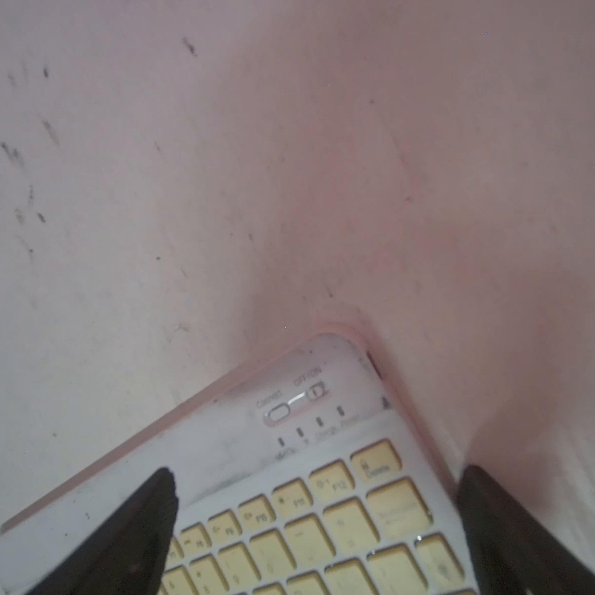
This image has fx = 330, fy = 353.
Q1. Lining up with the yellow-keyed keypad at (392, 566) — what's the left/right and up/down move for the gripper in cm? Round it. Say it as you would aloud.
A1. Right by two centimetres, then down by two centimetres

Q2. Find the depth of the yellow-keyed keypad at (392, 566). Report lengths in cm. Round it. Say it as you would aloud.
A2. Ten centimetres

